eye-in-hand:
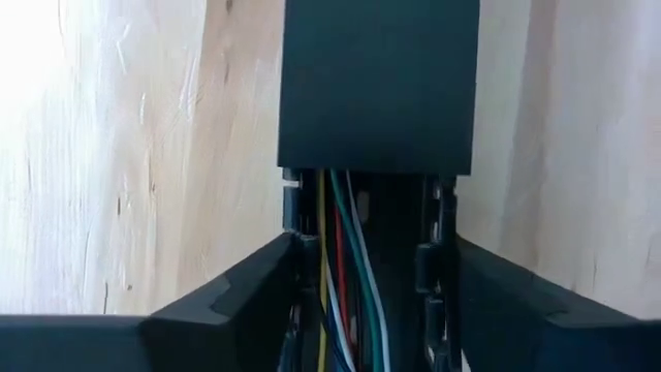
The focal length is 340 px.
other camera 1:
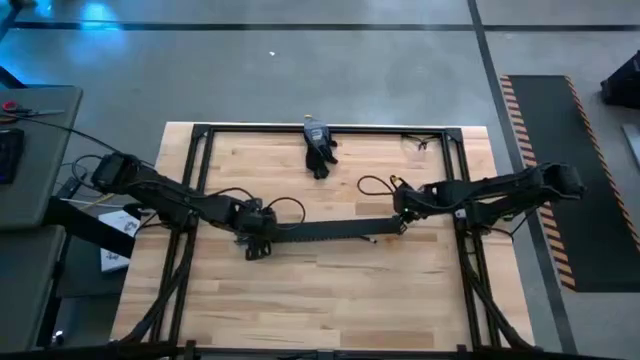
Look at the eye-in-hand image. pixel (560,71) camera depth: 139 mm
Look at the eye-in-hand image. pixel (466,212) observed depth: 142 mm
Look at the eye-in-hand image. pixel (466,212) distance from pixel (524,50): 73 mm
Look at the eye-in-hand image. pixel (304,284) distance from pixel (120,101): 121 mm
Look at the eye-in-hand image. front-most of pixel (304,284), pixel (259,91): pixel (304,284)
